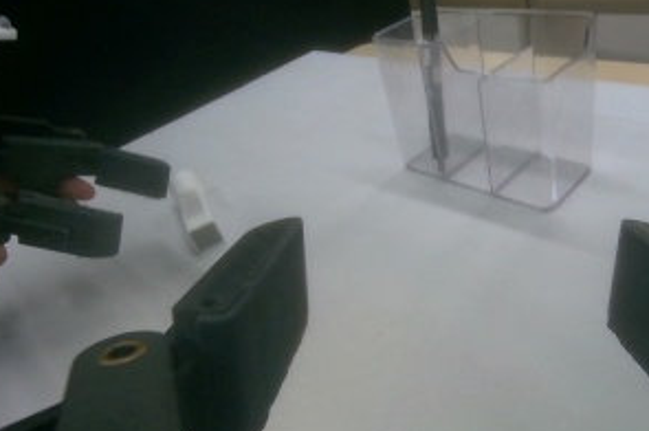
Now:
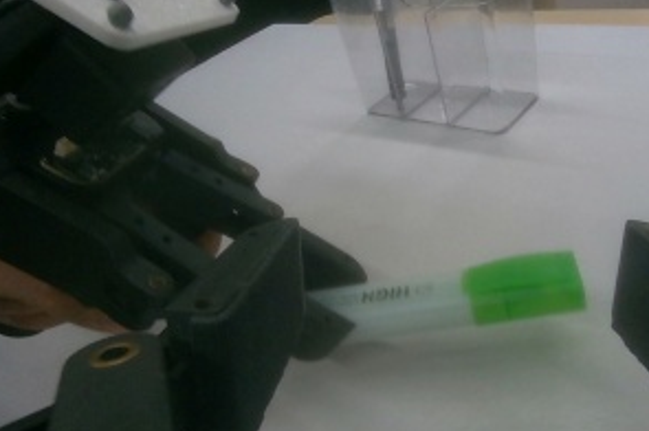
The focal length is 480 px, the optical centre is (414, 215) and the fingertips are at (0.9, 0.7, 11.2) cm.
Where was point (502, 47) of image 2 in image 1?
[558, 119]
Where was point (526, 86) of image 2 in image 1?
[580, 156]
